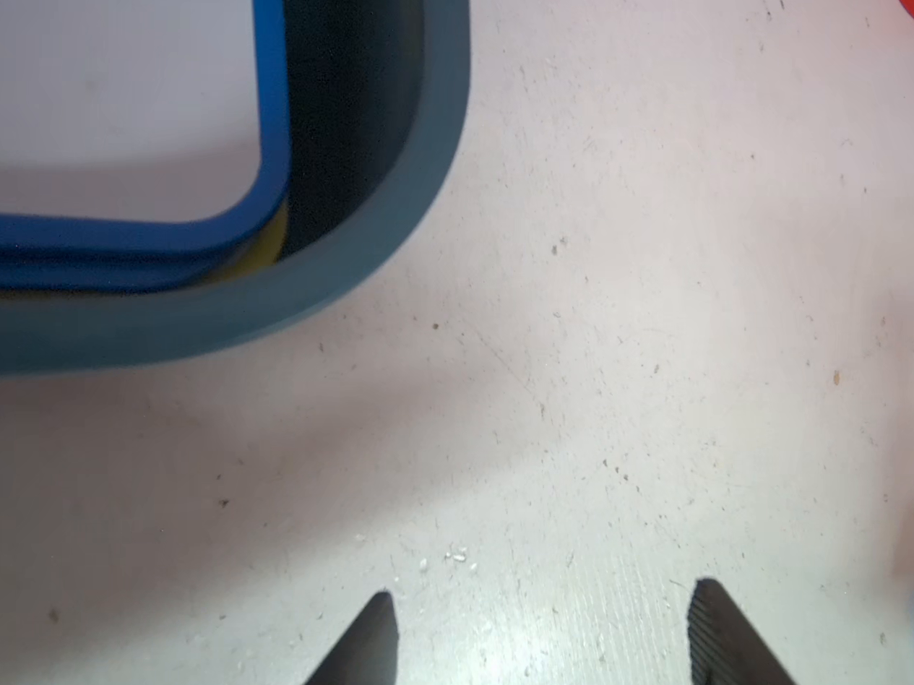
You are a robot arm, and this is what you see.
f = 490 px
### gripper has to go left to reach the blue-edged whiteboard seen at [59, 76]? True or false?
true

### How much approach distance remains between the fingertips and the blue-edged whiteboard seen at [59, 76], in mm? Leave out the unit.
32

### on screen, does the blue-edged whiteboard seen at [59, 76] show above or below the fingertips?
above

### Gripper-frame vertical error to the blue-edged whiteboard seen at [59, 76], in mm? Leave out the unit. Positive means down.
-89

